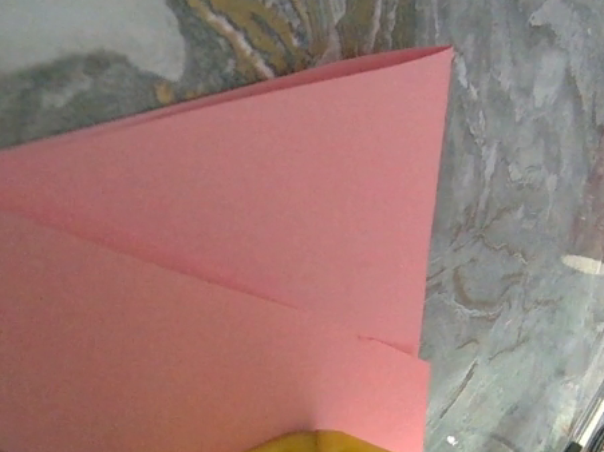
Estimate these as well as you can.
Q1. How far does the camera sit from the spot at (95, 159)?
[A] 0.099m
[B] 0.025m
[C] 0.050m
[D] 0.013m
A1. [C] 0.050m

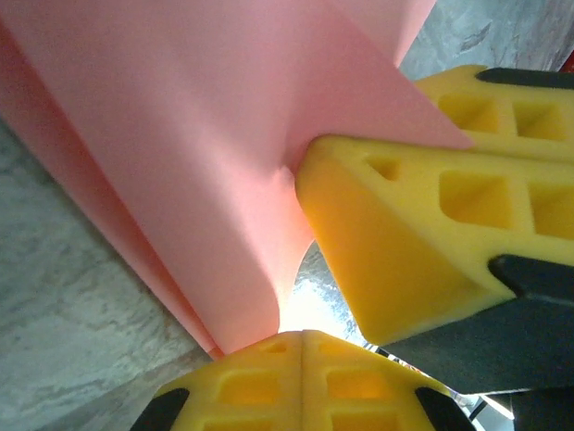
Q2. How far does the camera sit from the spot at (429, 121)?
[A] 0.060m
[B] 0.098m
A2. [A] 0.060m

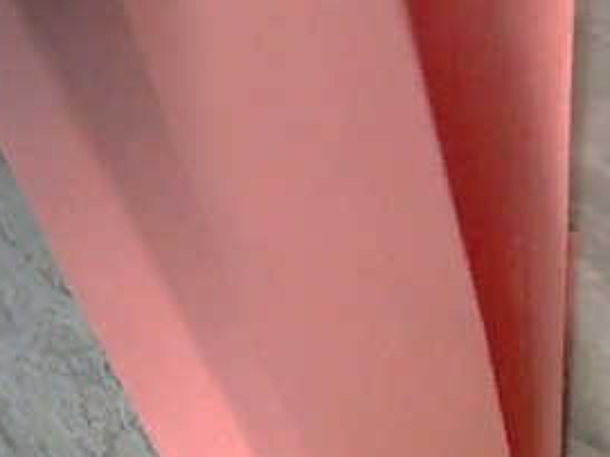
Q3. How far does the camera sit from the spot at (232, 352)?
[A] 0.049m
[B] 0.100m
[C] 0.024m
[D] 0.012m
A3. [B] 0.100m

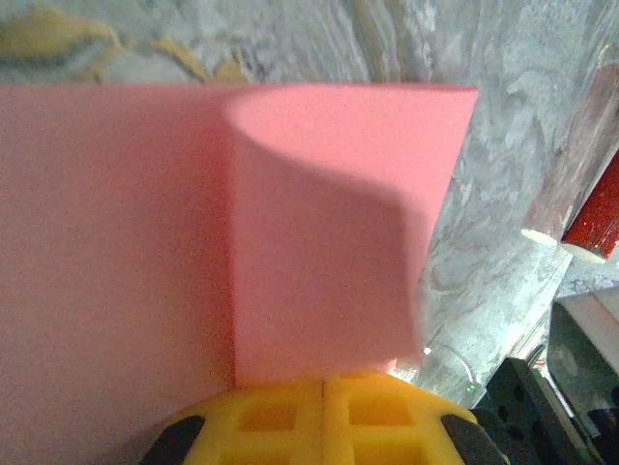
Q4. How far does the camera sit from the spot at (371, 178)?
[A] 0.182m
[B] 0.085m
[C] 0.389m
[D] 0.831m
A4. [B] 0.085m

